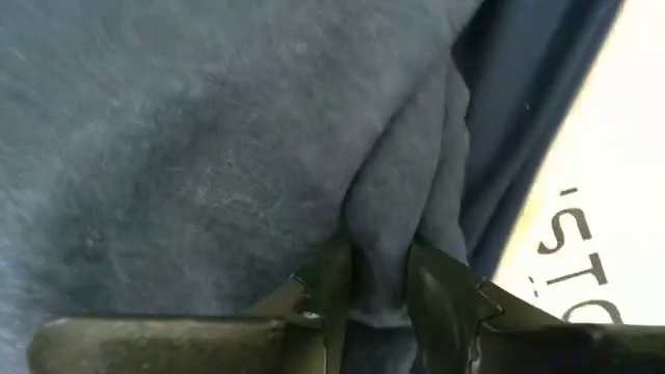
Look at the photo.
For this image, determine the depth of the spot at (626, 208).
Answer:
Close to 7.0 in.
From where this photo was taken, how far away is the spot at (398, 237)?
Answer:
Roughly 4.0 in.
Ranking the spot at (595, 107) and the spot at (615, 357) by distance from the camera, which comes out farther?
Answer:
I think the spot at (595, 107).
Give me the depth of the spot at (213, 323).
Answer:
1.4 in.
